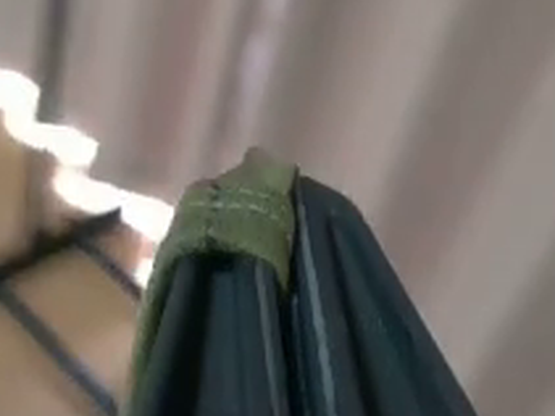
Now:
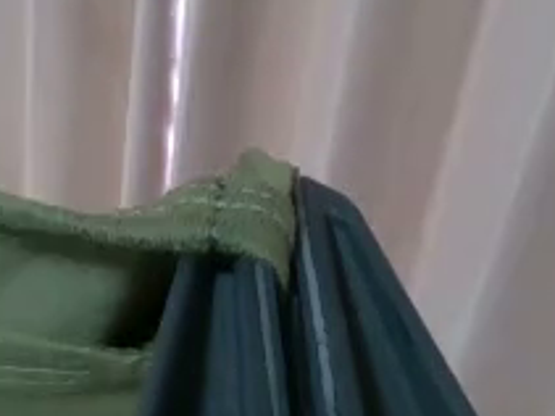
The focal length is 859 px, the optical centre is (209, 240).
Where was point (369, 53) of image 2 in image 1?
out of view
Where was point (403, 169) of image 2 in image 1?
[544, 4]
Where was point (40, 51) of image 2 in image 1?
out of view
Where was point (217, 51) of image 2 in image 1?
out of view
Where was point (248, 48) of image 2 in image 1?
out of view
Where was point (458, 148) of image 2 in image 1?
out of view
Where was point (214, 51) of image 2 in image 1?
out of view
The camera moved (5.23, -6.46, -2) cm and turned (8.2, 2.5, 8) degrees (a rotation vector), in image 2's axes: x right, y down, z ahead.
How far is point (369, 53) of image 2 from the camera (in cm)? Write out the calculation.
In image 1: out of view, so can't triangulate
Estimated depth ≈ 74.7 cm
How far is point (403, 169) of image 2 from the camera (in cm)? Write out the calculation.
In image 1: (544, 4)
Lens distortion: small
Without the rotation = (544, 4) rotated by (-8.2, -2.5, -8) degrees = (466, 95)
Parallax in y = 95 − 169 = -74 px
Pixels from centre = 95 − 240 = -145 px
Depth = (focal length × move down − pixels from centre × move ahead) ÷ parallax = (859 × (-6.46) − (-145) × (-2)) ÷ (-74) = (-5549.14 − 290) ÷ (-74) = -5839.14 ÷ (-74) = 78.9 cm
